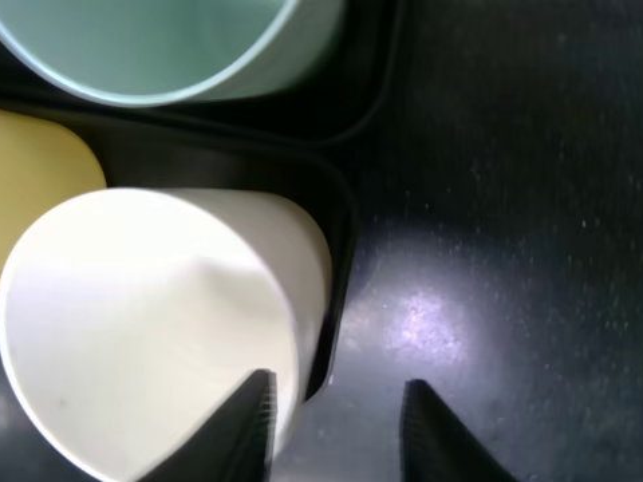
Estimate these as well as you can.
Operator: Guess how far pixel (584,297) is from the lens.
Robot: About 6.5 in.
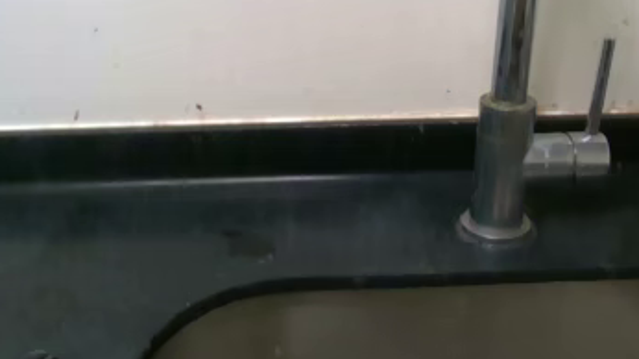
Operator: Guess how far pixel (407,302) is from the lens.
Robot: About 14.8 in.
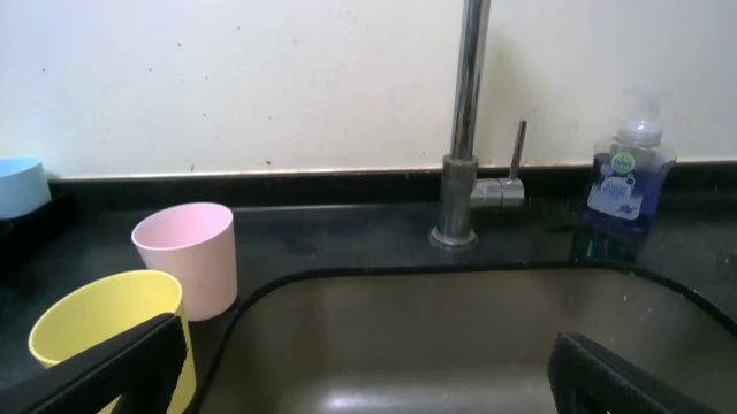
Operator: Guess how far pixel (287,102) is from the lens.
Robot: About 17.9 in.
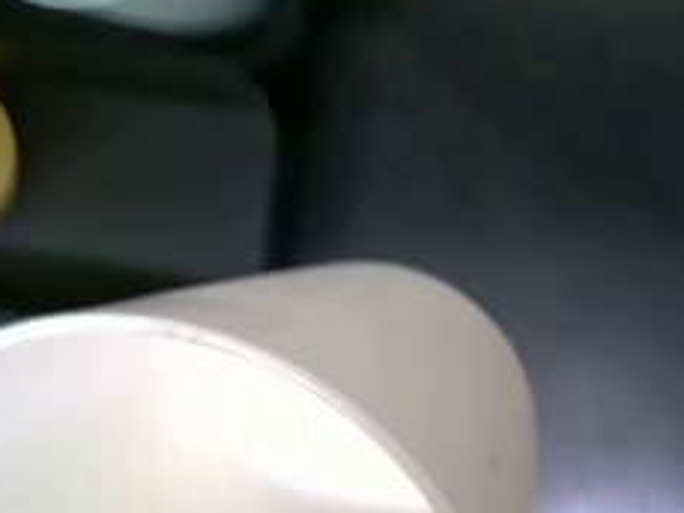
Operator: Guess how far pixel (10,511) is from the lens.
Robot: About 5.1 in.
